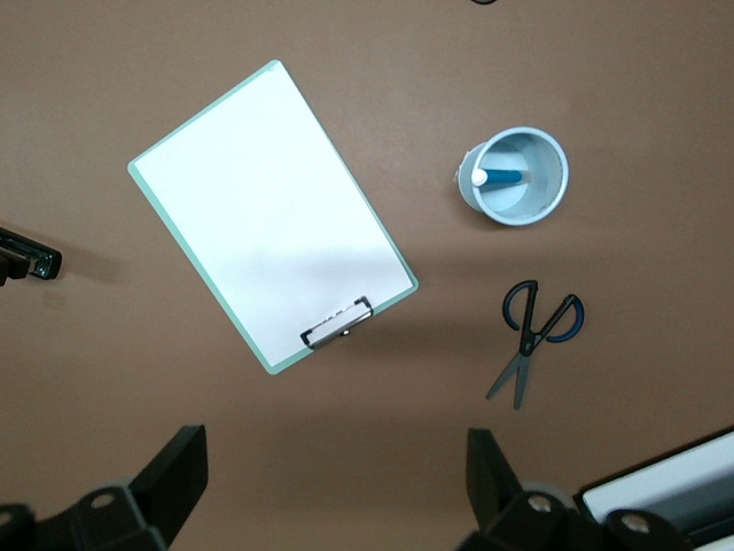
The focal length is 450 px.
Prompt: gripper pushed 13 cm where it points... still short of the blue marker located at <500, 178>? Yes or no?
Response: yes

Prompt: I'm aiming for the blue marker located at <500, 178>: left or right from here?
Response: right

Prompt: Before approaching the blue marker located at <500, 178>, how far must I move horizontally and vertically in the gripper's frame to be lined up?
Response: 15.0 cm right, 12.7 cm up

